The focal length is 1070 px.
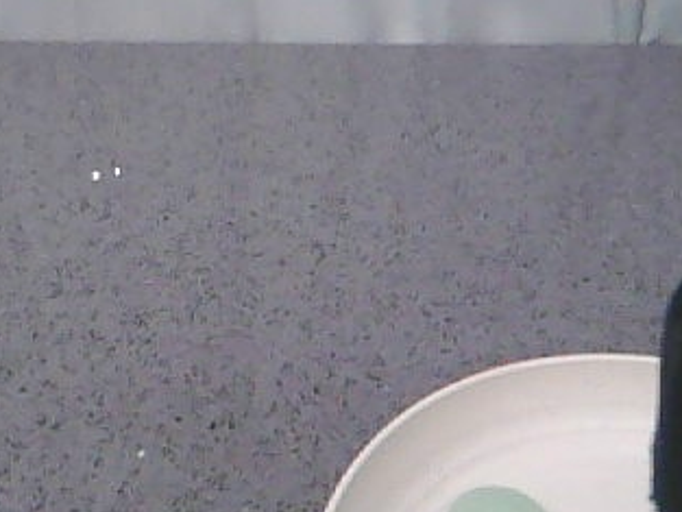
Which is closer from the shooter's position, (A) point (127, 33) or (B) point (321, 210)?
(B) point (321, 210)

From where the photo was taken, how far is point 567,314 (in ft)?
1.558

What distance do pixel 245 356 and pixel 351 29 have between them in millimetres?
348

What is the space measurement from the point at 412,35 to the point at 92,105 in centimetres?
23.1

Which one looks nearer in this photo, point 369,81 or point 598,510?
point 598,510

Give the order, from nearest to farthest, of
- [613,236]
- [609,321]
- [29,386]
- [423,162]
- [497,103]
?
[29,386]
[609,321]
[613,236]
[423,162]
[497,103]

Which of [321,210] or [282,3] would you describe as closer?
[321,210]

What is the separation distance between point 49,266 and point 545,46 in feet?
1.265

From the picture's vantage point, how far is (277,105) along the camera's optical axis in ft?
2.097

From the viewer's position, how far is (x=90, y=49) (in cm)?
70.4

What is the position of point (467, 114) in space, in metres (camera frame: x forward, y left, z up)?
(0.636, -0.075, 0.085)

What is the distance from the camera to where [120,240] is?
1.692 feet

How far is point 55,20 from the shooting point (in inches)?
27.89

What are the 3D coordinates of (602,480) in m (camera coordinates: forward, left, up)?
(0.387, -0.091, -0.078)

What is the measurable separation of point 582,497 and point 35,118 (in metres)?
0.390

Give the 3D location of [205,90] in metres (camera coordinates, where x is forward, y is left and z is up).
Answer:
(0.654, 0.084, 0.103)

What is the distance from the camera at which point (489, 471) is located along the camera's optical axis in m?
0.385

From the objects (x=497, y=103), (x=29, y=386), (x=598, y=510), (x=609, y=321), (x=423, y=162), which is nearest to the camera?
(x=598, y=510)

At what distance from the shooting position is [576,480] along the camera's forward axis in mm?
386

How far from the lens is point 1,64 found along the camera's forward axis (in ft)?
2.235

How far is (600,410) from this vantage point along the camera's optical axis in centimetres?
40.1

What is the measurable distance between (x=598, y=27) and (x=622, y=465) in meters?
0.416

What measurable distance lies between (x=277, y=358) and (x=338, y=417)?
42 millimetres
